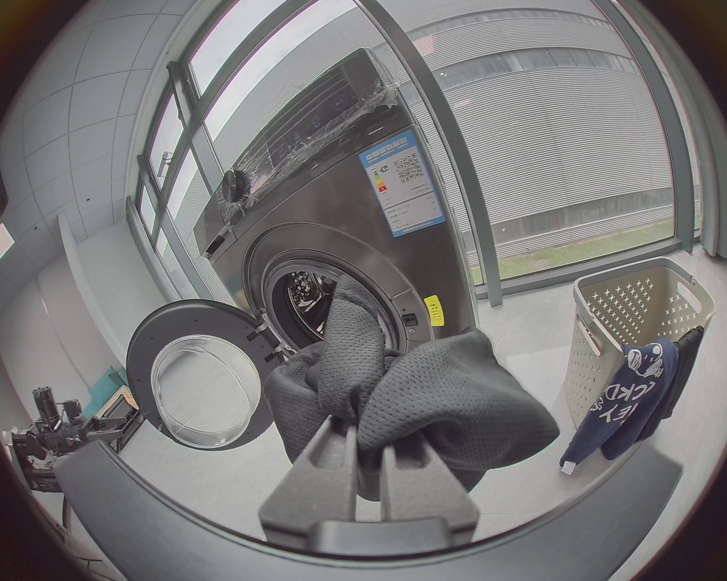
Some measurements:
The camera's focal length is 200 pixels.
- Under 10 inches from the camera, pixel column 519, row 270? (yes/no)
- no
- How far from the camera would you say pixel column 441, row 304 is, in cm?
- 26.6 centimetres.
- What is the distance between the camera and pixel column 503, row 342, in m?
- About 0.683 metres.
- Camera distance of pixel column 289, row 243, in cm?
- Estimated at 32.7 centimetres.
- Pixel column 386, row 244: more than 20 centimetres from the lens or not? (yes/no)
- yes
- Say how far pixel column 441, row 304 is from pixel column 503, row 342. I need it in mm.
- My estimate is 649 millimetres.
